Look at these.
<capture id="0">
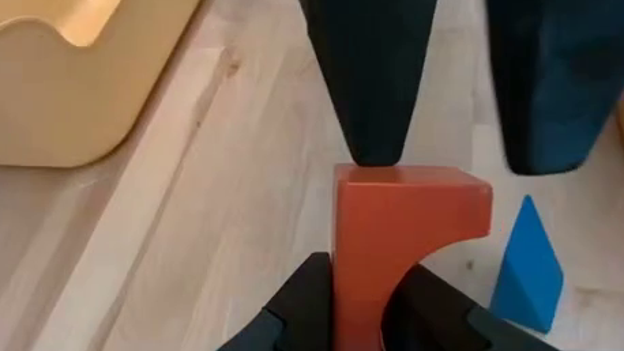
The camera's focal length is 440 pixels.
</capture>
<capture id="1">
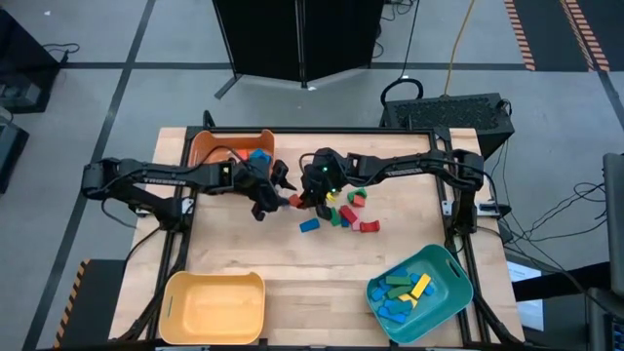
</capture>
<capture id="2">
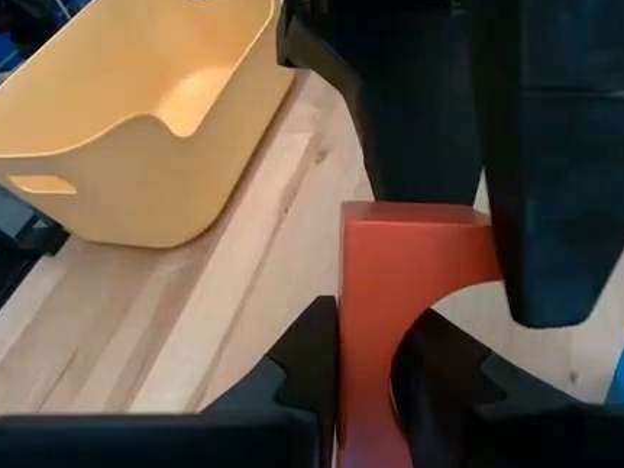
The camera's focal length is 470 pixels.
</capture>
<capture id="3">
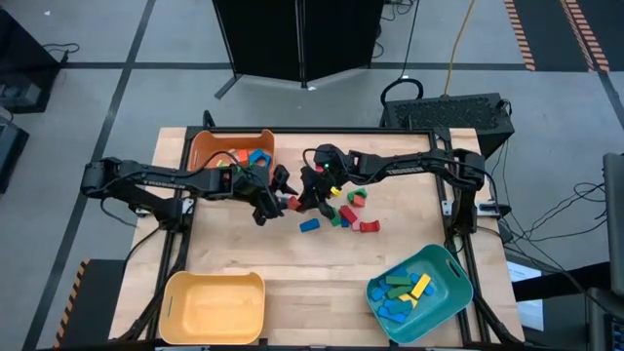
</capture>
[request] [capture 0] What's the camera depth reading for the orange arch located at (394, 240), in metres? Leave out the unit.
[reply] 0.084
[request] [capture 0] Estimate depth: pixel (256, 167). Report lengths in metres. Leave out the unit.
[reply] 0.292
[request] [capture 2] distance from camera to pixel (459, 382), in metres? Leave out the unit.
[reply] 0.065
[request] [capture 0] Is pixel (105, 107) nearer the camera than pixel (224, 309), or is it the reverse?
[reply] pixel (224, 309)
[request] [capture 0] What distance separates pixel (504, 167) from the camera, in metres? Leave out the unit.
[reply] 0.248
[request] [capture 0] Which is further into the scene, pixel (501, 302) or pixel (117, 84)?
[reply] pixel (117, 84)
